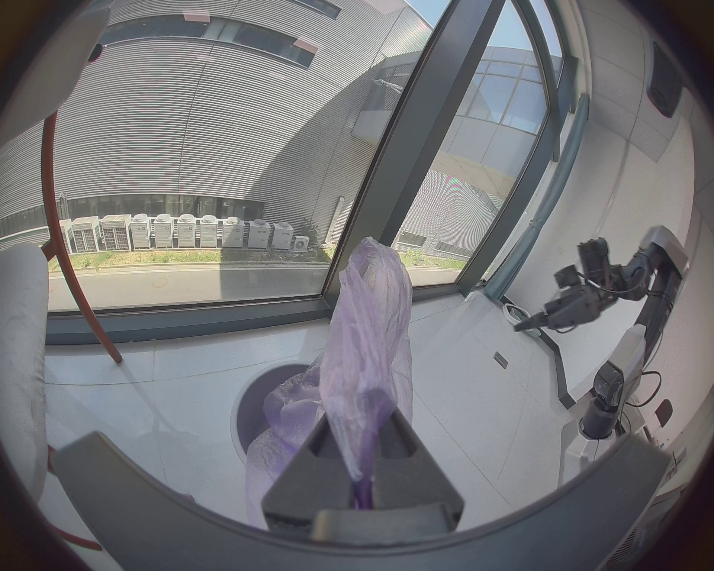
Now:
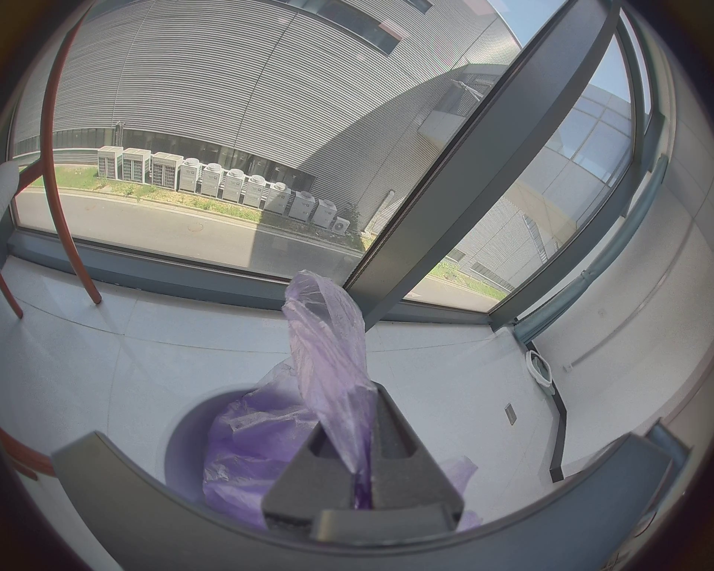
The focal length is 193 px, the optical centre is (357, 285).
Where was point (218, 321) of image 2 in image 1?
[230, 346]
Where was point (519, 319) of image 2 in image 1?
[486, 280]
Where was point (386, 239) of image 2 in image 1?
[344, 245]
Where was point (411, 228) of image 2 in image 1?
[360, 232]
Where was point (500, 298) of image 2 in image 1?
[463, 266]
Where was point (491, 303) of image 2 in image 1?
[457, 273]
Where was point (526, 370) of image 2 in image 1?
[507, 322]
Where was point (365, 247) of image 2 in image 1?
[330, 256]
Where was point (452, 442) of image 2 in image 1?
[453, 393]
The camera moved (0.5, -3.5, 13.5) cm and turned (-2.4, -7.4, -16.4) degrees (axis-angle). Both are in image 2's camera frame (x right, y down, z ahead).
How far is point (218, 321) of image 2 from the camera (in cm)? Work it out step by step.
In image 1: (230, 346)
Lens distortion: too large to triangulate
Depth by eye ≈ 44.2 cm
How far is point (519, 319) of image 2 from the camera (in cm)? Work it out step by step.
In image 1: (486, 280)
Lens distortion: too large to triangulate
Depth by eye ≈ 188.3 cm
